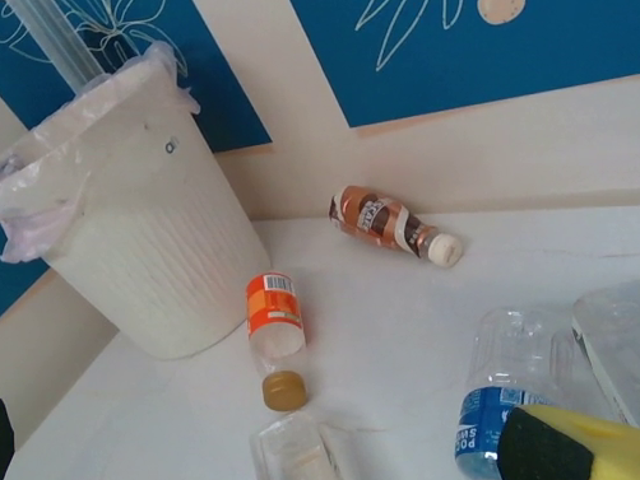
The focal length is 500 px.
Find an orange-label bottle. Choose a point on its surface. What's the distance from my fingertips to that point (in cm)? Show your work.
Where the fingertips would meet: at (254, 425), depth ≈ 9.4 cm
Orange-label bottle: at (270, 292), depth ≈ 53.8 cm
Forward = object depth - fingertip depth = 53.8 - 9.4 = 44.4 cm
Right of the fingertips ≈ 2.4 cm
Down from the fingertips ≈ 1.5 cm
Distance = √(forward² + right² + down²) = √(44.4² + 2.4² + 1.5²) = 44.5 cm
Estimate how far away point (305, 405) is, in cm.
47.7
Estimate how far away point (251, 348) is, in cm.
51.3
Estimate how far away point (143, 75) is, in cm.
50.7
